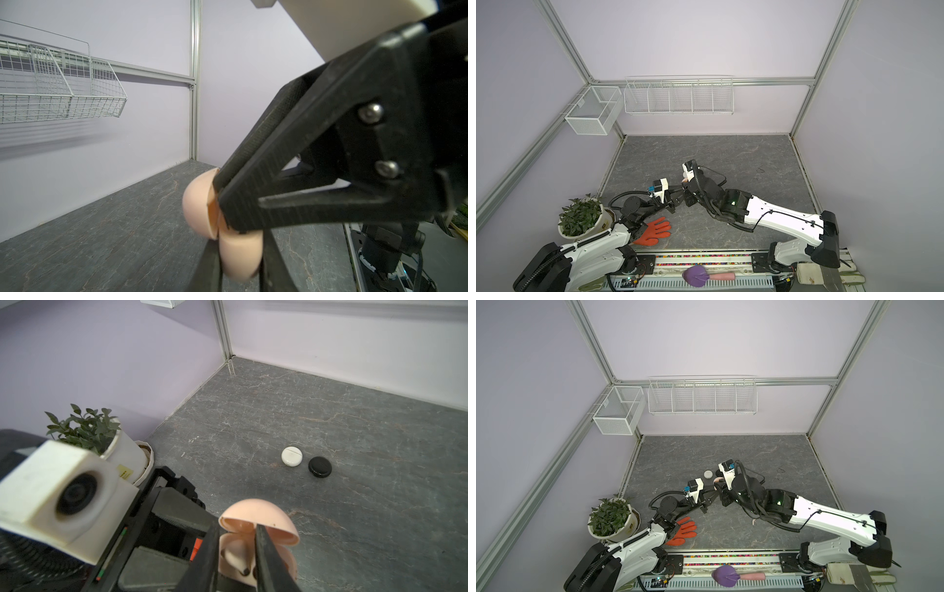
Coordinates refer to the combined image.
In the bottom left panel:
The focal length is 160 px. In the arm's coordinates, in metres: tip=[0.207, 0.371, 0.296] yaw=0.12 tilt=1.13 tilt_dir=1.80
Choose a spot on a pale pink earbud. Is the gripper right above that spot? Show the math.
Pale pink earbud: pixel (235, 558)
Spot straight below the gripper: (236, 534)
Offset right in the image ~ 0.000 m
Offset up in the image ~ -0.011 m
Image right, in the arm's axes = (cos(yaw), sin(yaw)) = (cos(0.12), sin(0.12)) = (0.993, 0.120)
Image up, in the arm's axes = (-sin(yaw), cos(yaw)) = (-0.120, 0.993)
Move = offset right * image right + offset up * image up = 0.000 * (0.993, 0.120) + (-0.011) * (-0.120, 0.993) = (0.001, -0.011) m
Goal = tip + move = (0.207, 0.371) + (0.001, -0.011) = (0.208, 0.360) m
Length of the move = sqrt(0.001**2 + (-0.011)**2) = 0.011 m
Lined up (within 0.02 m)? 0.011 < 0.02, so yes
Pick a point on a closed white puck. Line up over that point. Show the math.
Closed white puck: pixel (291, 456)
Spot straight below the gripper: (236, 534)
Offset right in the image ~ 0.086 m
Offset up in the image ~ 0.199 m
Image right, in the arm's axes = (cos(yaw), sin(yaw)) = (cos(0.12), sin(0.12)) = (0.993, 0.120)
Image up, in the arm's axes = (-sin(yaw), cos(yaw)) = (-0.120, 0.993)
Move = offset right * image right + offset up * image up = 0.086 * (0.993, 0.120) + 0.199 * (-0.120, 0.993) = (0.062, 0.208) m
Goal = tip + move = (0.207, 0.371) + (0.062, 0.208) = (0.269, 0.579) m
Length of the move = sqrt(0.062**2 + 0.208**2) = 0.217 m
Already lined up (within 0.02 m)? 0.217 >= 0.02, so no
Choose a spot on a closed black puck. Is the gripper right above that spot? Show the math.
Closed black puck: pixel (320, 466)
Spot straight below the gripper: (236, 534)
Offset right in the image ~ 0.144 m
Offset up in the image ~ 0.166 m
Image right, in the arm's axes = (cos(yaw), sin(yaw)) = (cos(0.12), sin(0.12)) = (0.993, 0.120)
Image up, in the arm's axes = (-sin(yaw), cos(yaw)) = (-0.120, 0.993)
Move = offset right * image right + offset up * image up = 0.144 * (0.993, 0.120) + 0.166 * (-0.120, 0.993) = (0.123, 0.182) m
Goal = tip + move = (0.207, 0.371) + (0.123, 0.182) = (0.330, 0.553) m
Length of the move = sqrt(0.123**2 + 0.182**2) = 0.220 m
Lined up (within 0.02 m)? 0.220 >= 0.02, so no
